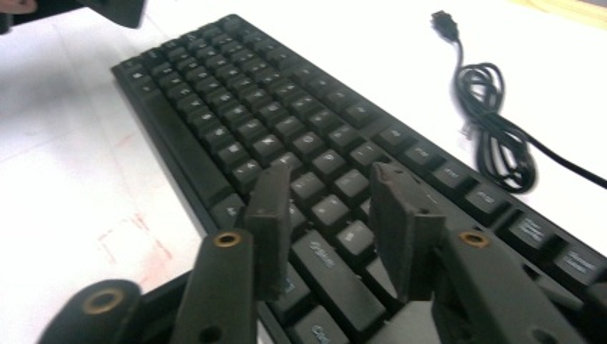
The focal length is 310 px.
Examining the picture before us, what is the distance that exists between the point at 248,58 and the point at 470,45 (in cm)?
19.3

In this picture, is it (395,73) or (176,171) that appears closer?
(176,171)

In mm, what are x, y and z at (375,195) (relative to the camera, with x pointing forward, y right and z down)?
(97, 23, 8)

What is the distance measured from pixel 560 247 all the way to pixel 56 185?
282 millimetres

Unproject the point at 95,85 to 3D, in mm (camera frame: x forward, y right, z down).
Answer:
(275, -185, -77)

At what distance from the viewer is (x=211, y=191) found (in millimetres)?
167

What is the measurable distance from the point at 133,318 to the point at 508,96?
10.36 inches

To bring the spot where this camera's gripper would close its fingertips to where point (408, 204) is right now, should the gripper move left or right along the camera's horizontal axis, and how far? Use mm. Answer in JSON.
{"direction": "right", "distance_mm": 17}

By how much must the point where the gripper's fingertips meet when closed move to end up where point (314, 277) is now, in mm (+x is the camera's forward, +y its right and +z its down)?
(20, -4, 38)

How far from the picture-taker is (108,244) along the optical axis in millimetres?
173

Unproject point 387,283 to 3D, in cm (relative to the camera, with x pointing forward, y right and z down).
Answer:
(12.8, 3.5, 4.6)

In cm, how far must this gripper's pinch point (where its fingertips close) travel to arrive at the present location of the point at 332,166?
5.6

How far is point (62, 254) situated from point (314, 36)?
26.0cm

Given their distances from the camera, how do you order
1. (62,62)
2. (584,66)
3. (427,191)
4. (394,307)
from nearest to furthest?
1. (394,307)
2. (427,191)
3. (584,66)
4. (62,62)

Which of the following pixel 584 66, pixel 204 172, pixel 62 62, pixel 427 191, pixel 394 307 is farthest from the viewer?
pixel 62 62

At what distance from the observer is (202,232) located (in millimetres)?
173

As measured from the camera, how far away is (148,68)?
25.4 centimetres

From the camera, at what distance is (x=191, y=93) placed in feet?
0.74

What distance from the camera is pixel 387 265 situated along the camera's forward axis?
0.09 m

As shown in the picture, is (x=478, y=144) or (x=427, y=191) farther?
(x=478, y=144)

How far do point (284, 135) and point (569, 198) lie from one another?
6.42 inches

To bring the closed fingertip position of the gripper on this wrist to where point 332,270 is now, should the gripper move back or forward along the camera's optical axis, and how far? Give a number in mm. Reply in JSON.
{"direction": "forward", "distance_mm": 21}

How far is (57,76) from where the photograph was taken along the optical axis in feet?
0.94

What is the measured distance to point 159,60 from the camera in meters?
0.26

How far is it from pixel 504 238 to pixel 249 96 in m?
0.17

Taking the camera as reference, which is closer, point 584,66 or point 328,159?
point 328,159

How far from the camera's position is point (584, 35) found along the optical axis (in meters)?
0.27
